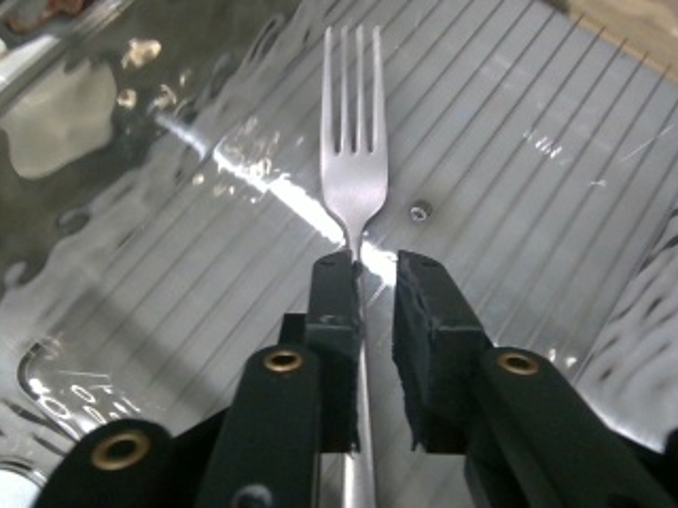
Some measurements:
For the spot at (x=558, y=92) versus the spot at (x=104, y=100), the deeper object is the spot at (x=558, y=92).
In camera coordinates, the spot at (x=109, y=79) has a depth of 12.3 cm.
Relative to the camera, the metal fork at (x=357, y=178) sits at a depth of 16.7 cm.
In camera coordinates, the spot at (x=189, y=89) has a depth of 14.9 cm.
Between the spot at (x=20, y=278) and the spot at (x=18, y=172), the one that lies farther from the camera is the spot at (x=20, y=278).
